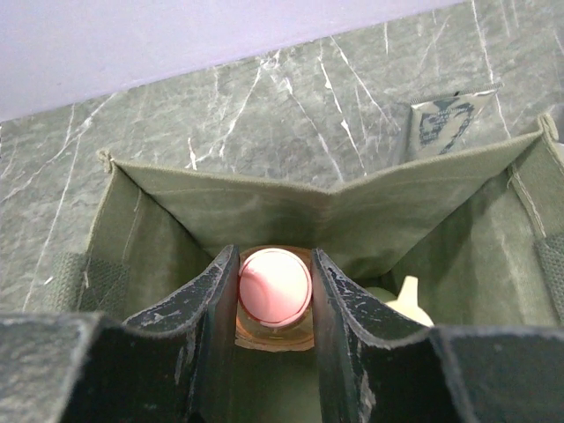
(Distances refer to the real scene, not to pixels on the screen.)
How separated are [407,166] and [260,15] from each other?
0.434 meters

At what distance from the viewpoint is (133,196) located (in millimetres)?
165

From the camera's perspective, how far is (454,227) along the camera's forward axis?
230 mm

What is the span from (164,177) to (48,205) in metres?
0.420

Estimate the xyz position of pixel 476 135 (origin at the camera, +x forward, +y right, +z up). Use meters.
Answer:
(0.477, 0.272, 0.110)

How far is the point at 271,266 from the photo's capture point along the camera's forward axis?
0.132 meters

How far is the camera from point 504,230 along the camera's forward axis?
0.593 feet

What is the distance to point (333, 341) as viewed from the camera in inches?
3.51

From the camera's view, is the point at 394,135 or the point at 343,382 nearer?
the point at 343,382

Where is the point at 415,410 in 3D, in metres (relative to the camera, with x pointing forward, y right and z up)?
(0.043, 0.017, -0.024)

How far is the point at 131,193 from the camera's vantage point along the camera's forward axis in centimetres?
16.3

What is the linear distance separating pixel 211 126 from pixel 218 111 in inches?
1.09

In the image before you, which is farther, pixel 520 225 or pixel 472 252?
pixel 472 252

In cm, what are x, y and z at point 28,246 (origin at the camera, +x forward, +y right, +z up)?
(45.9, -33.9, -4.4)

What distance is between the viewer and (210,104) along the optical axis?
0.518 metres

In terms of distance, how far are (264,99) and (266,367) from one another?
369 millimetres

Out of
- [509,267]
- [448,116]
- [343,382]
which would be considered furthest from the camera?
[448,116]

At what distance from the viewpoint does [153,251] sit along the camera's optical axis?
0.186m

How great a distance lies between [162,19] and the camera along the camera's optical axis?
0.453m

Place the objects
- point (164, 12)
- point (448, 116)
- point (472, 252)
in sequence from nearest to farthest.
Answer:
1. point (472, 252)
2. point (448, 116)
3. point (164, 12)

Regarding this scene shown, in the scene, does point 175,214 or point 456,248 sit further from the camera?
point 456,248

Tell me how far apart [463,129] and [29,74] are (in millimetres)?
552

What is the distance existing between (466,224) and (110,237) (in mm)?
200
